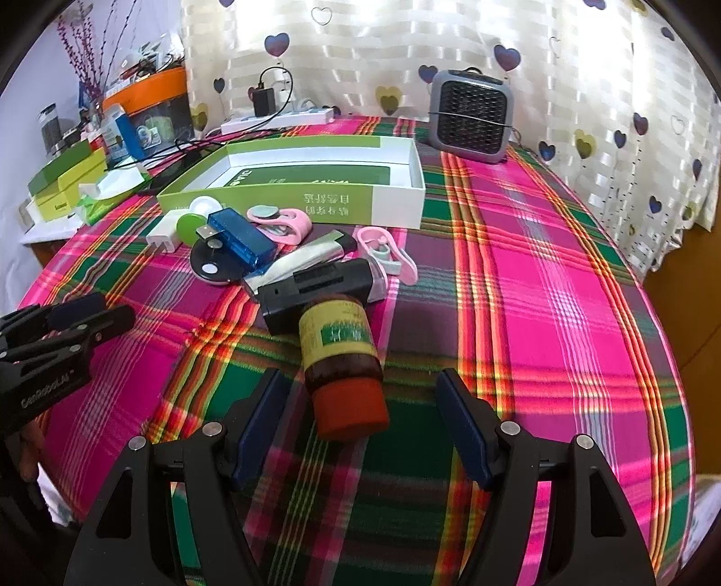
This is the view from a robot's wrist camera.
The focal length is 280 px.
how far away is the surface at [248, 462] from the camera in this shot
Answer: roughly 3 inches
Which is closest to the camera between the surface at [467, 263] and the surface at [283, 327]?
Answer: the surface at [283, 327]
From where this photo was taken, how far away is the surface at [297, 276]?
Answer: roughly 6 inches
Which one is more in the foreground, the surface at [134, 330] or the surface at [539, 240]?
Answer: the surface at [134, 330]
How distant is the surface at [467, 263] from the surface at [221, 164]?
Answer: roughly 12 inches
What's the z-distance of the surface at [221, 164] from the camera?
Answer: roughly 11 inches
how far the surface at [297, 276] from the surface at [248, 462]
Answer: roughly 4 inches
